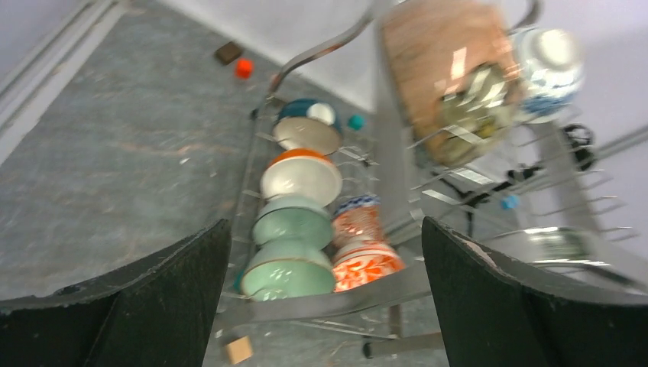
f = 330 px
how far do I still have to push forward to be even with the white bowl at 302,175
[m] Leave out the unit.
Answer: 0.239
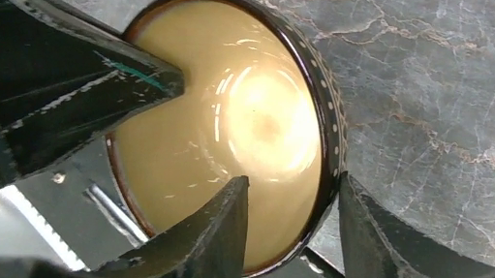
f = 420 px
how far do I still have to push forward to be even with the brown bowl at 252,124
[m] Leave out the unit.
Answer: 0.045
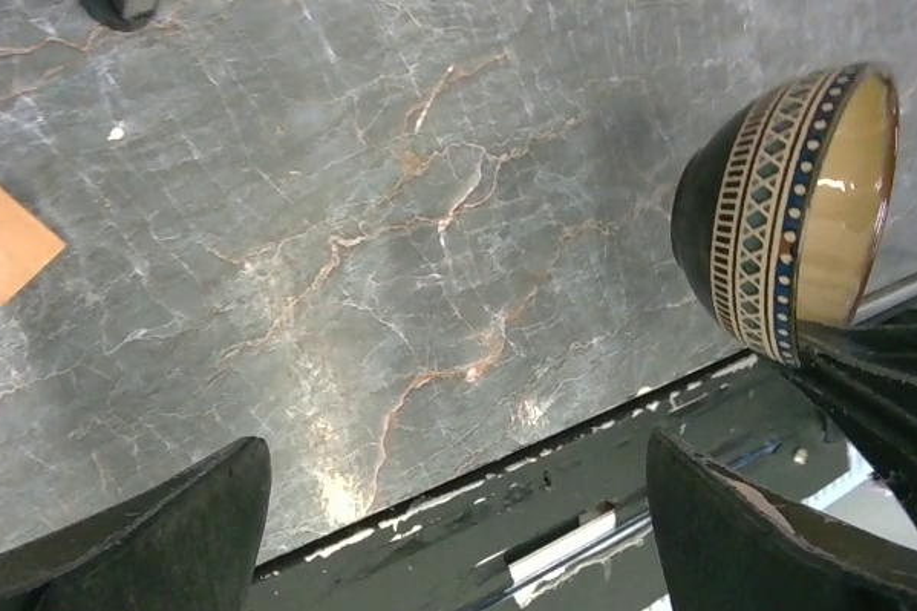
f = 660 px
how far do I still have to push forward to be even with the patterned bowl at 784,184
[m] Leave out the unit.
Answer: 0.100
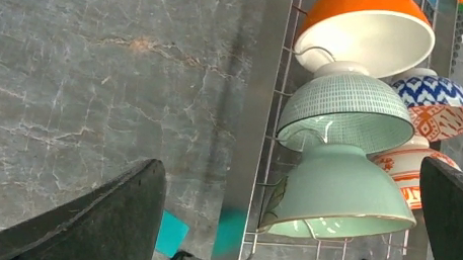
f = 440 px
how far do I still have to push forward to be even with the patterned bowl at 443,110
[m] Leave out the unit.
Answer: 0.180
